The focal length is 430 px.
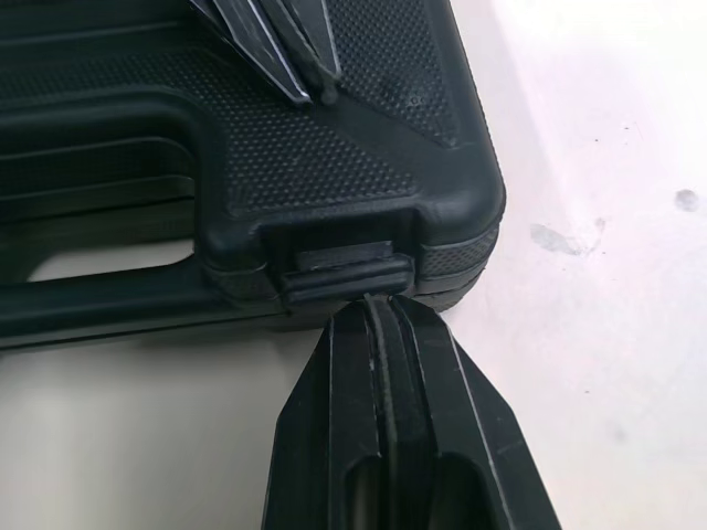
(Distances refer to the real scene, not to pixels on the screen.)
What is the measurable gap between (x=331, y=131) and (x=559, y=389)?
0.305 feet

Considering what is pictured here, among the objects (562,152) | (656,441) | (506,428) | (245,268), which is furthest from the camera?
(562,152)

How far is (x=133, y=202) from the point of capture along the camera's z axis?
118 millimetres

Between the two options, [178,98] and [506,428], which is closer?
[506,428]

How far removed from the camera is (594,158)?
0.147 metres

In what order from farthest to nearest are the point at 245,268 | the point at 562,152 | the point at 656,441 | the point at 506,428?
the point at 562,152 → the point at 656,441 → the point at 245,268 → the point at 506,428

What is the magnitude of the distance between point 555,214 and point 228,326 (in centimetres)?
10.7

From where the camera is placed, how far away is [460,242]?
87mm

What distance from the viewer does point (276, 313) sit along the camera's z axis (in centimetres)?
10.1

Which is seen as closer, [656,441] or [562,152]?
[656,441]

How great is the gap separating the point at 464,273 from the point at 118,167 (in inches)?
3.39

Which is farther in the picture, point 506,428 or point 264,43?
point 264,43

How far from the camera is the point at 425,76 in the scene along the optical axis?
0.310 feet

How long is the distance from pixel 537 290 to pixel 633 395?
0.038m

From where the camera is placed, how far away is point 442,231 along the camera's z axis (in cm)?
8.5

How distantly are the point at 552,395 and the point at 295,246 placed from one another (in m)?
0.084

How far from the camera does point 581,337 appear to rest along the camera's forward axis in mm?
125

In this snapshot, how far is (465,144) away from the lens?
0.089 m

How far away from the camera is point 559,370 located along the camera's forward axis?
0.400 ft

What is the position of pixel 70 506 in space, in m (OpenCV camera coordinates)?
(-0.080, 0.068, 0.121)

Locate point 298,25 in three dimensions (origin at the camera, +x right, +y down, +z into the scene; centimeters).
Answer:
(-1.1, -4.8, 8.7)

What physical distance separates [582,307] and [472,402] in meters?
0.084

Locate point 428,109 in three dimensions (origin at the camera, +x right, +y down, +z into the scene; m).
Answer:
(0.016, -0.033, 0.092)
